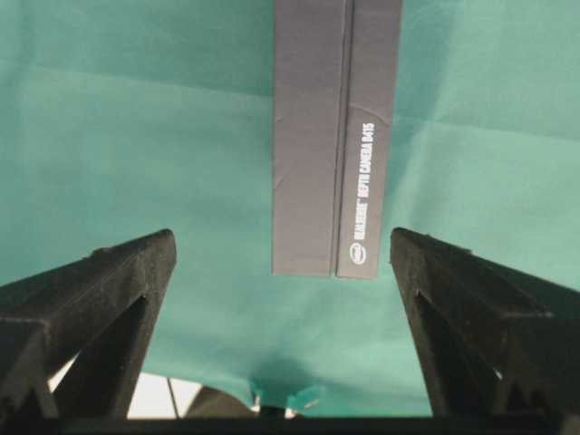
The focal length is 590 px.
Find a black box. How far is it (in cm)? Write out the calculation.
Pixel: (335, 136)
Opposite edges: (274, 138), (391, 139)
Apparent size = sqrt((391 - 274)**2 + (139 - 138)**2) = 117 px
Actual size ~ 5.4 cm
Distance from the camera = focal length * actual size / apparent size = 590 * 5.4 / 117 = 27.2 cm
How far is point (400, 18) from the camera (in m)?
0.25
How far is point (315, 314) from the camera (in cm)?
41.2
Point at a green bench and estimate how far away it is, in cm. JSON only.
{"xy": [137, 119], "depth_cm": 36.6}
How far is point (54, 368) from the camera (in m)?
0.09
